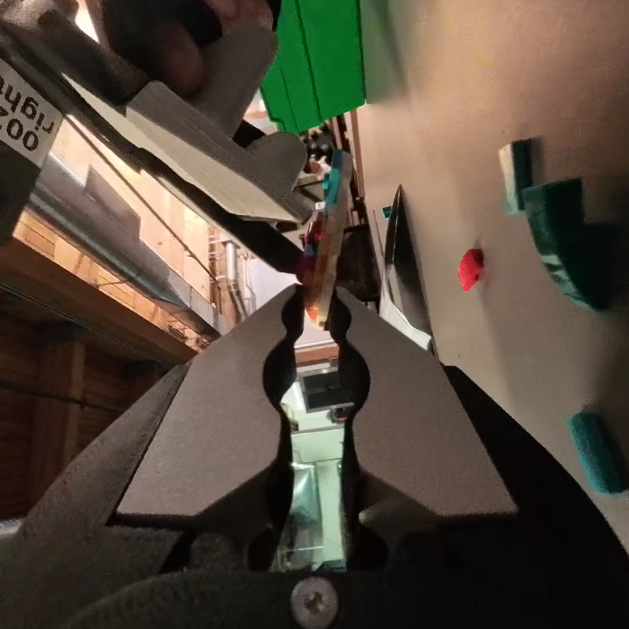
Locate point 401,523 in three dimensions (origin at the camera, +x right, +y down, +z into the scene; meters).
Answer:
(0.015, 0.036, 0.066)

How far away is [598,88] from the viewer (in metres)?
0.066

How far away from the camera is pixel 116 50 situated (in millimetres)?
138

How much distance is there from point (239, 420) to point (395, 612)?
44mm

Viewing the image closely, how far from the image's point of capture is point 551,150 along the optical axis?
0.082 meters

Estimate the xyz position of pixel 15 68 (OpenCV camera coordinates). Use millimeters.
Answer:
(-132, -108, 184)

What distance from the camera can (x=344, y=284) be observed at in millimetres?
2232

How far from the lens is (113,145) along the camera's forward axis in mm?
190

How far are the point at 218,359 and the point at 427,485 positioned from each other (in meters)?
0.056

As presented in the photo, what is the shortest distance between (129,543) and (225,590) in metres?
0.019

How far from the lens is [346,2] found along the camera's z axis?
0.345 metres

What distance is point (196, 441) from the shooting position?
76mm

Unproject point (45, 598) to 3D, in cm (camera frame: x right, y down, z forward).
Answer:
(-3.6, 3.8, 5.2)

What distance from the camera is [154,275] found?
3.845 meters

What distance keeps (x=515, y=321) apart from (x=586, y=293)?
46 millimetres

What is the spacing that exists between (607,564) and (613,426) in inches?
1.11

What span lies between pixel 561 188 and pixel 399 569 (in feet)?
0.215

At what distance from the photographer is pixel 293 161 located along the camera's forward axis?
0.656 ft
